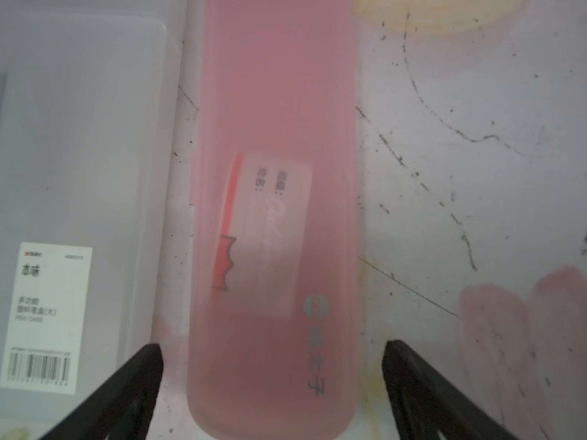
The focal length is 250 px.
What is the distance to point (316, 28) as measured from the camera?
0.461ft

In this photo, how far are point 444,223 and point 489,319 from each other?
0.049 metres

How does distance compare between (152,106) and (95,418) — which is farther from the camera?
(152,106)

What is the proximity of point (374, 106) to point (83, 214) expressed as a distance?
0.153 metres

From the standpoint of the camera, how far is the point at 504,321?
0.445 feet

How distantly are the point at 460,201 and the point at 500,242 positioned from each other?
0.091ft

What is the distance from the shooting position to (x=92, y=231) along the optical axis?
0.100m

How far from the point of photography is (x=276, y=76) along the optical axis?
0.137m

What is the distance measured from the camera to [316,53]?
0.457ft

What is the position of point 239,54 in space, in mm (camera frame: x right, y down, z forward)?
(-31, -88, 136)

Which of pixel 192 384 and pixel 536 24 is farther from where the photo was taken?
pixel 536 24

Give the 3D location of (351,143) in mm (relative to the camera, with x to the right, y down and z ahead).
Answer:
(31, -39, 137)

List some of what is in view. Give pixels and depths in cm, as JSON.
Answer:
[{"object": "mat", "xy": [493, 190], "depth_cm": 14.1}, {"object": "frosted pink pencil case", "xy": [272, 227], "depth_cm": 11.4}]

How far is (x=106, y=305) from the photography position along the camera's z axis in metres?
0.096

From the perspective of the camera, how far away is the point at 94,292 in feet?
0.316

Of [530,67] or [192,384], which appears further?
[530,67]

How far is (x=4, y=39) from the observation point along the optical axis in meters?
0.111

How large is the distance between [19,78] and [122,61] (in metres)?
0.053
